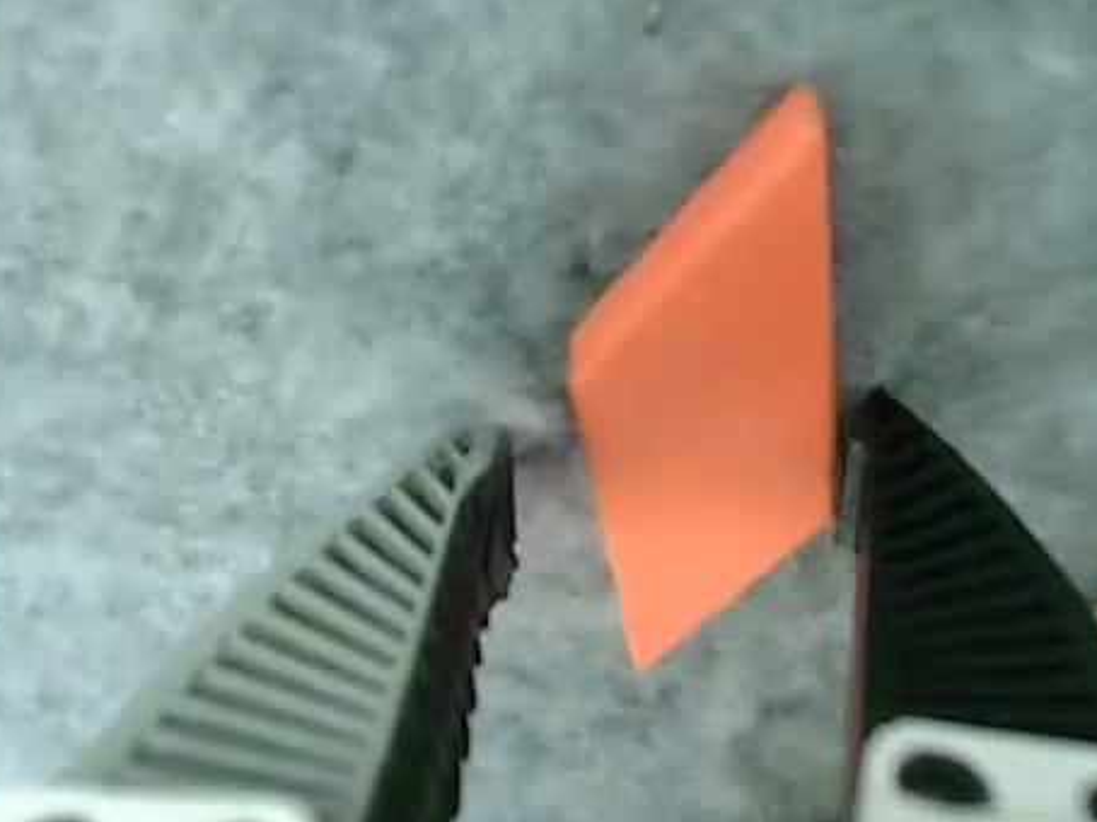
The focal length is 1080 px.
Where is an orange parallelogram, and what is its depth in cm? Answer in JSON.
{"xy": [701, 361], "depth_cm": 10.3}
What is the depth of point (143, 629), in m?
0.14
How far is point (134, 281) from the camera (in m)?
0.11
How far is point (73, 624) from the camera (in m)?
0.14
